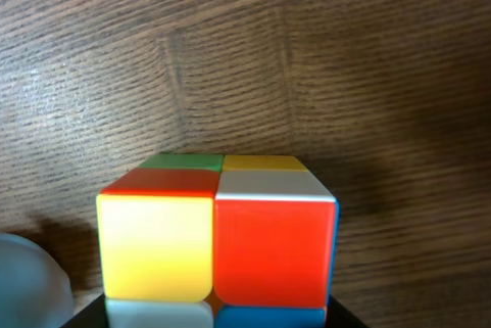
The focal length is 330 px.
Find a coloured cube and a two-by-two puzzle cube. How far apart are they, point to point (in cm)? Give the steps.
Coloured cube: at (155, 204), depth ≈ 6.9 cm
Two-by-two puzzle cube: at (216, 221), depth ≈ 6.9 cm
Difference across the image ≈ 1.3 cm
Depth difference = 6.9 − 6.9 = 0.0 cm
Distance = √(difference across the image² + depth difference²) = √(1.3² + 0.0²) = 1.3 cm
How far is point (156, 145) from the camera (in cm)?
11.6
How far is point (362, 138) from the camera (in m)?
0.11
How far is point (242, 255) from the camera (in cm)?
7.1
